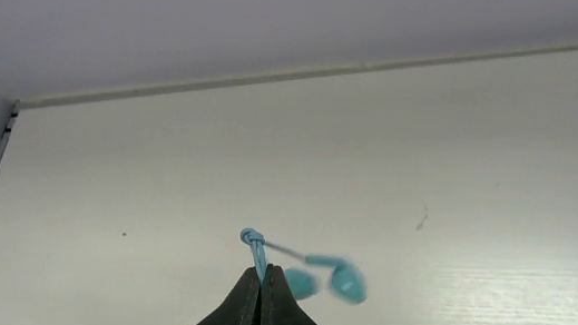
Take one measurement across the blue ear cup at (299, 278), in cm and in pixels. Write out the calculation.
Actual size ≈ 3.2 cm
Endpoints: (296, 268), (307, 298)
Size in pixels = √((307 - 296)² + (298 - 268)²) = 32 px
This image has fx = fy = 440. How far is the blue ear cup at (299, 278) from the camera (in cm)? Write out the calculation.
Depth = focal length · actual size / size in pixels = 440 · 3.2 / 32 = 44.0 cm
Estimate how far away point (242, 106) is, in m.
0.557
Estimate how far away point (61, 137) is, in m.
0.656
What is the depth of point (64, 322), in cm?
53.2
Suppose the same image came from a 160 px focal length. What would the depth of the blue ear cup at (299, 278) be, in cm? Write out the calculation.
Depth = focal length · actual size / size in pixels = 160 · 3.2 / 32 = 16.0 cm
